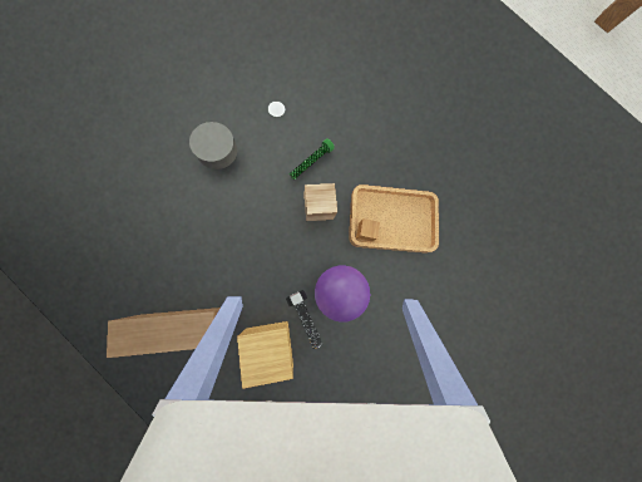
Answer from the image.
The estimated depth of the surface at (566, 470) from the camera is 11.3 inches.
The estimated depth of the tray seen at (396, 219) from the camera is 12.3 inches.
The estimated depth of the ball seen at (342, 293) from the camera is 9.4 inches.
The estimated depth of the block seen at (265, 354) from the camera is 9.3 inches.
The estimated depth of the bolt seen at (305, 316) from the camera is 10.8 inches.
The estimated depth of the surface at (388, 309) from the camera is 11.7 inches.
